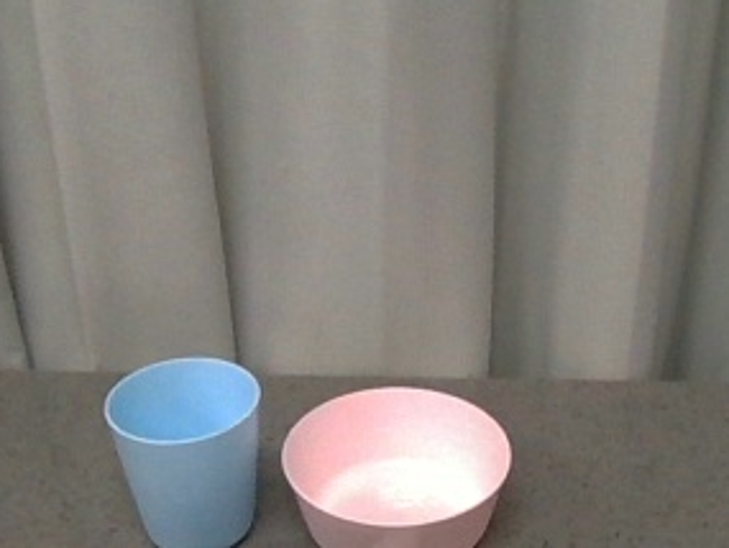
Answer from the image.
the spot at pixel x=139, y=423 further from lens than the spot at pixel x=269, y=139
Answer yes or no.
No.
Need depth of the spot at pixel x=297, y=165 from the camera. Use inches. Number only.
24.8
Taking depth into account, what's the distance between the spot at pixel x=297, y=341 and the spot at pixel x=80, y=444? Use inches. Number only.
6.2
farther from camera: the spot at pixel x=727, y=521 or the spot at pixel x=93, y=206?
spot at pixel x=93, y=206
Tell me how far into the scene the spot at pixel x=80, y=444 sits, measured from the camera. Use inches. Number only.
24.5
